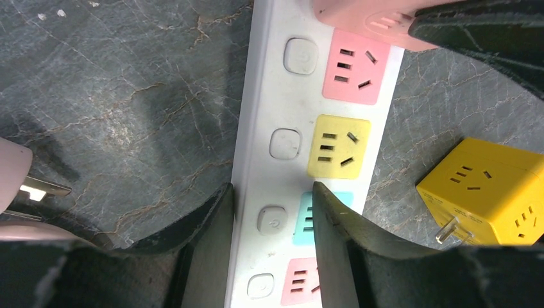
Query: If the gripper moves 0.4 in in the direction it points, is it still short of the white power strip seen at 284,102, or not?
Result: yes
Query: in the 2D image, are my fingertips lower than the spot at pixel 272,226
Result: no
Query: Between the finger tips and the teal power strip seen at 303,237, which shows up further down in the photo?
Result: the teal power strip seen at 303,237
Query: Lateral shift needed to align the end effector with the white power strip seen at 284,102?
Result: 0.2 in right
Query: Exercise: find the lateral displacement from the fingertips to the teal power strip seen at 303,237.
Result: 0.7 in right
